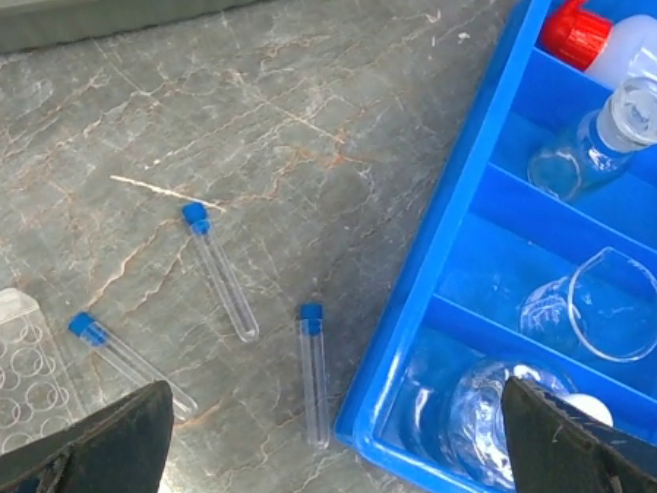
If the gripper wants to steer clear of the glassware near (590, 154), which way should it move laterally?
Left
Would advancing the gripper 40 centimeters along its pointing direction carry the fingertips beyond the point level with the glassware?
Yes
